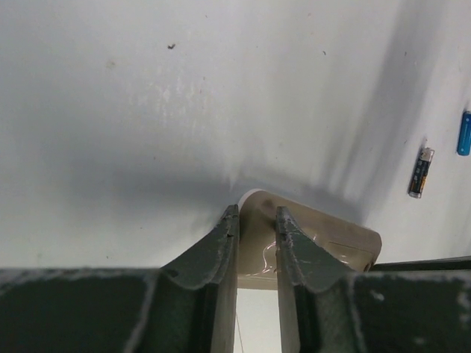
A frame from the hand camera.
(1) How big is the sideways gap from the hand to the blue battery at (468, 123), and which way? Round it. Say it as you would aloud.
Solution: nineteen centimetres to the right
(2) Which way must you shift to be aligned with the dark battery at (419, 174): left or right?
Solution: right
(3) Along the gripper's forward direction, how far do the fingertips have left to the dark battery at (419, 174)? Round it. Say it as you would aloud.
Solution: nine centimetres
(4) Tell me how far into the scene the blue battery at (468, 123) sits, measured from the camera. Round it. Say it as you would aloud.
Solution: thirty centimetres
